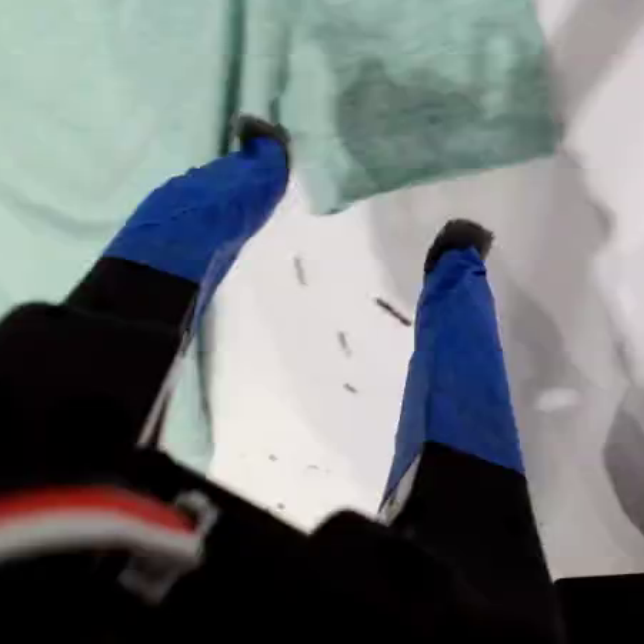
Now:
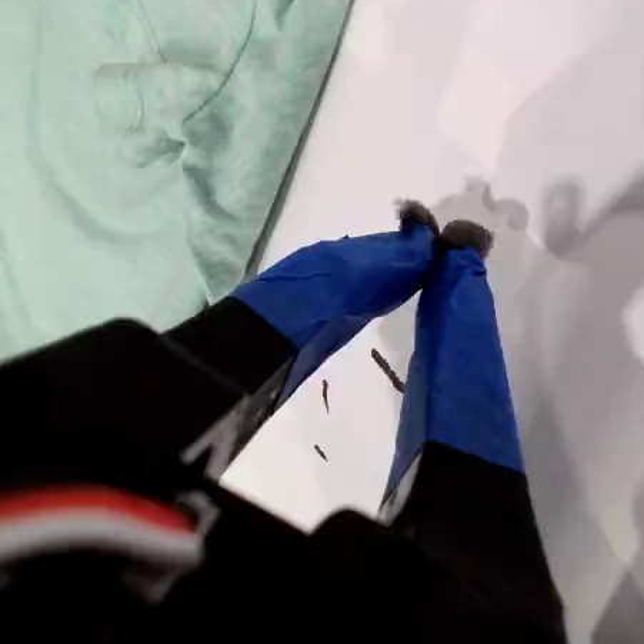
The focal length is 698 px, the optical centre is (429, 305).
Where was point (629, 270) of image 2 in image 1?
[571, 157]
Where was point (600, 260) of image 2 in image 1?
[547, 155]
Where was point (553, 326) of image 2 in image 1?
[523, 220]
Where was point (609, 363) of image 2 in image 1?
[575, 237]
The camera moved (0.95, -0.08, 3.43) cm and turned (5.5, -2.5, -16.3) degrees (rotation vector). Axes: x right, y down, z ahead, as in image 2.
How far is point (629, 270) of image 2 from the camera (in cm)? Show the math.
Same point in image 1: (571, 157)
Lens distortion: small
Without the rotation = (571, 157) rotated by (-5.5, 2.5, 16.3) degrees = (627, 273)
Disparity in y = 273 − 270 = 3 px, too small to triangulate
Depth by eye ≈ 17.0 cm
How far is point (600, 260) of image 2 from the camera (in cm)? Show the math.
Same point in image 1: (547, 155)
Lens distortion: small
Without the rotation = (547, 155) rotated by (-5.5, 2.5, 16.3) degrees = (604, 265)
Disparity in y = 265 − 260 = 5 px, too small to triangulate
Depth by eye ≈ 17.3 cm
